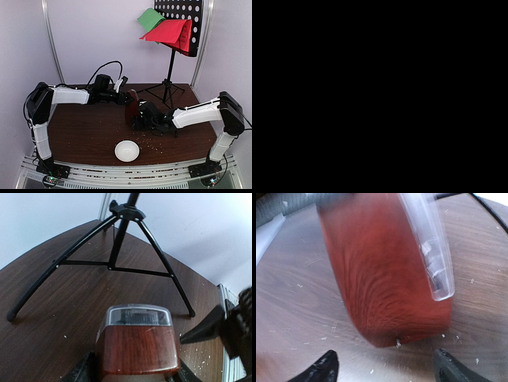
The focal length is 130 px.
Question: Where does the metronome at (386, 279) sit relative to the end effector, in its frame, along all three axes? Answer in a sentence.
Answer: The move is 0.000 m left, 0.059 m up and 0.012 m forward.

